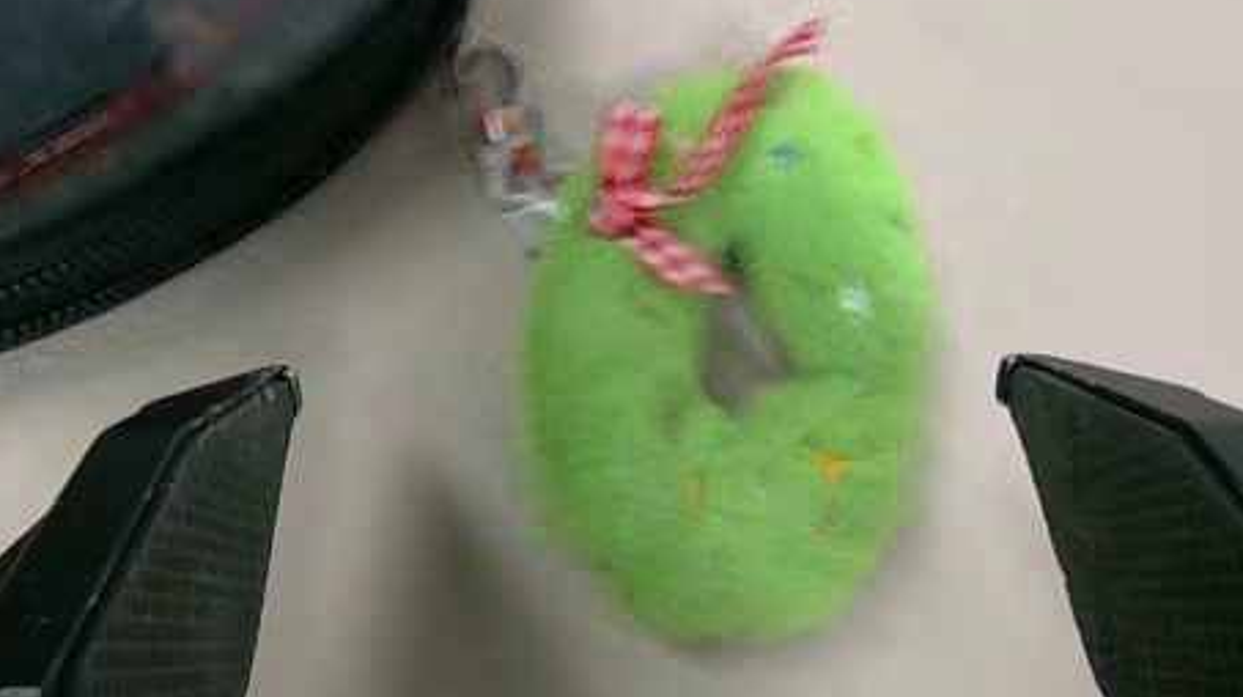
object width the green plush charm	0.055 m
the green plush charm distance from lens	0.149 m
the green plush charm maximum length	0.082 m
